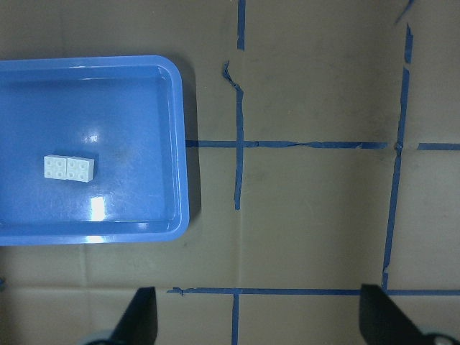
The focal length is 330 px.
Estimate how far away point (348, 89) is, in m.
0.481
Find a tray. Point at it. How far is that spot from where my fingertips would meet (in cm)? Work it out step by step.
Where the fingertips would meet: pixel (256, 295), depth: about 16.0 cm
Tray: pixel (111, 111), depth: about 48.7 cm
Ahead = object depth - fingertip depth = 48.7 - 16.0 = 32.7 cm
Right of the fingertips: about -19.1 cm
Down from the fingertips: about -14.7 cm
Distance = sqrt(ahead^2 + right^2 + down^2) = sqrt(32.7^2 + (-19.1)^2 + (-14.7)^2) = 40.6 cm
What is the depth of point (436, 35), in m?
0.467
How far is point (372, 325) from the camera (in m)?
0.131
